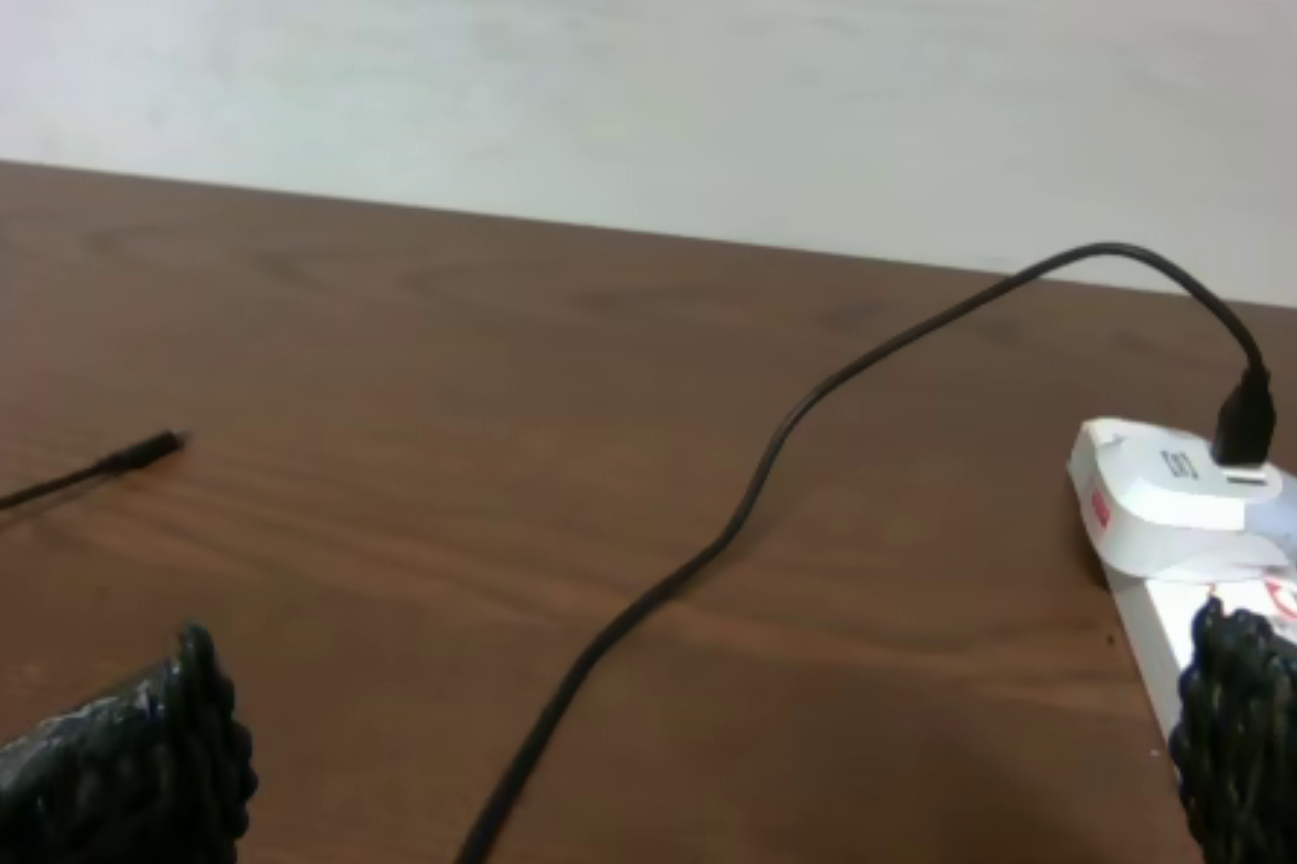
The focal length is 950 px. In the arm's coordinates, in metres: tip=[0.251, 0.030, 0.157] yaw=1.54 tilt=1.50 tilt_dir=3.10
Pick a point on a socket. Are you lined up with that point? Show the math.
Socket: pixel (1201, 519)
Spot straight below the gripper: below the image
Offset right in the image: about 0.173 m
Offset up in the image: about 0.185 m
Image right, in the arm's axes = (cos(yaw), sin(yaw)) = (cos(1.54), sin(1.54)) = (0.031, 1.000)
Image up, in the arm's axes = (-sin(yaw), cos(yaw)) = (-1.000, 0.031)
Move = offset right * image right + offset up * image up = 0.173 * (0.031, 1.000) + 0.185 * (-1.000, 0.031) = (-0.180, 0.179) m
Goal = tip + move = (0.251, 0.030) + (-0.180, 0.179) = (0.071, 0.209) m
Length of the move = sqrt((-0.180)^2 + 0.179^2) = 0.254 m
Lined up (within 0.02 m)? 0.254 >= 0.02, so no
